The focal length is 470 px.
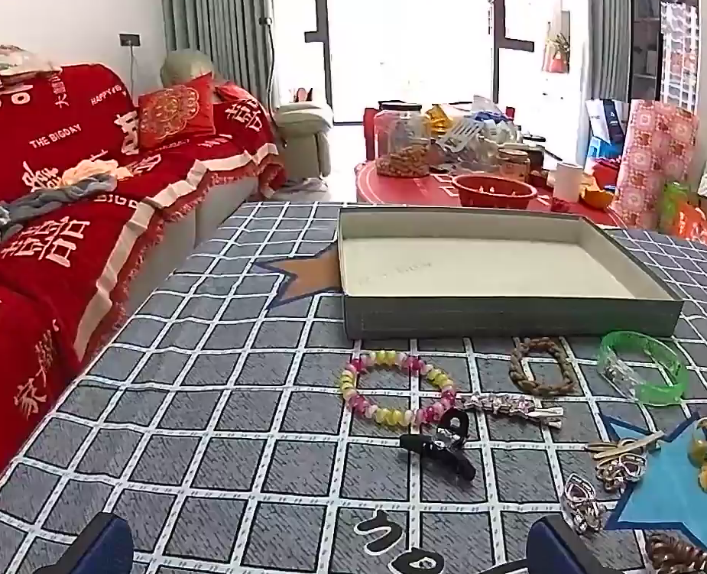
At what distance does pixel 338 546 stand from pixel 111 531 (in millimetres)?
129

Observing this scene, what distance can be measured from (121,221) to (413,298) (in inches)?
40.02

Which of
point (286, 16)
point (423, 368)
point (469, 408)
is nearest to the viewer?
point (469, 408)

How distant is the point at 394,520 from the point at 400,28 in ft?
16.252

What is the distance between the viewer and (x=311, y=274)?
44.1cm

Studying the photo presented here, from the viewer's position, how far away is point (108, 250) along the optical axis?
3.337ft

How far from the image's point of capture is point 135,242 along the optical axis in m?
1.123

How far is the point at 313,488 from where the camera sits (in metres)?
0.216

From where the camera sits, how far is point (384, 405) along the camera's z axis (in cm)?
27.3

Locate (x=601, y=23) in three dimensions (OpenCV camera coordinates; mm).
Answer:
(1797, -2037, 2742)

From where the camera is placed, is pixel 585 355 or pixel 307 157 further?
pixel 307 157

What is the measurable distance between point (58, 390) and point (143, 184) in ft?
2.395

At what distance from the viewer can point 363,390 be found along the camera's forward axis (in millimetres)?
286

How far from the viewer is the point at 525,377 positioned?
290 millimetres

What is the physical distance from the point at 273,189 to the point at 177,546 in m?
2.478

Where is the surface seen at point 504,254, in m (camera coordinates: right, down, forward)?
(0.157, -0.038, 0.480)

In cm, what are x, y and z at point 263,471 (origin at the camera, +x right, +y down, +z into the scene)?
(-4.6, 9.4, 22.6)

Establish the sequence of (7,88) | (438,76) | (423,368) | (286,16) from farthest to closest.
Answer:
(438,76)
(286,16)
(7,88)
(423,368)

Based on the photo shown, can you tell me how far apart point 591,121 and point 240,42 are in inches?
100.02

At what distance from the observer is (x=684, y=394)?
27.7cm

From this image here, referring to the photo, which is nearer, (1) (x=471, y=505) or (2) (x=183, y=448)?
(1) (x=471, y=505)

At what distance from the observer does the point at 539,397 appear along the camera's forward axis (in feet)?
0.911

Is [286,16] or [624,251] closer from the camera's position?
[624,251]
